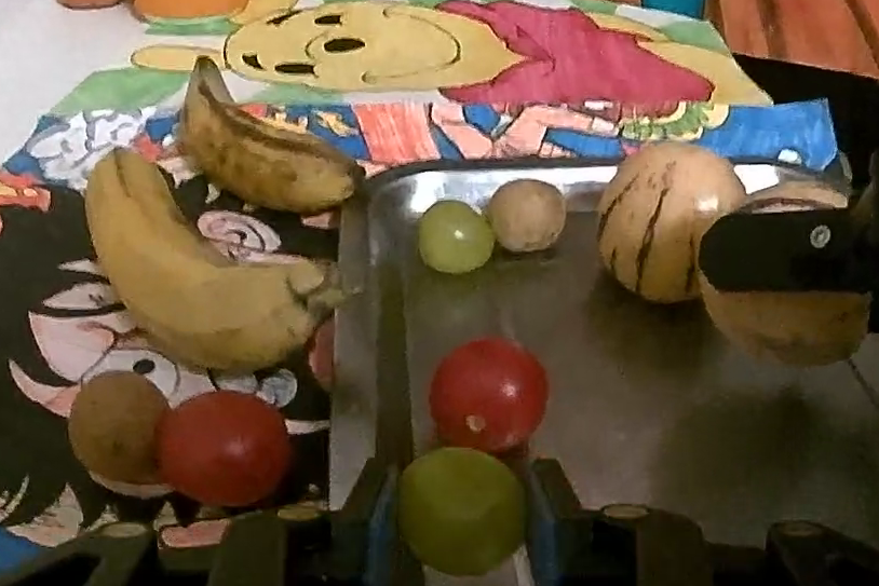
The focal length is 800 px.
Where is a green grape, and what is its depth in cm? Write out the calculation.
Location: (461, 508)
Edges: (461, 448), (461, 576)
Span in pixels = 576 − 448 = 128 px
Physical span ≈ 2.3 cm
Depth = focal length × physical span / span in pixels = 800 × 2.3 / 128 = 14.4 cm
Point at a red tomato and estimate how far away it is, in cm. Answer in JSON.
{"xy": [487, 394], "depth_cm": 19.6}
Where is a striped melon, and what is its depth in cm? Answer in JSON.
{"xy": [782, 324], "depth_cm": 19.3}
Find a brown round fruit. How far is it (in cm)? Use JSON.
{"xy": [119, 426], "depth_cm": 17.9}
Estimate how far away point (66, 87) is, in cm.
37.9
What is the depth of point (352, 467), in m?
0.19
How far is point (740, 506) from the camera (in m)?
0.20
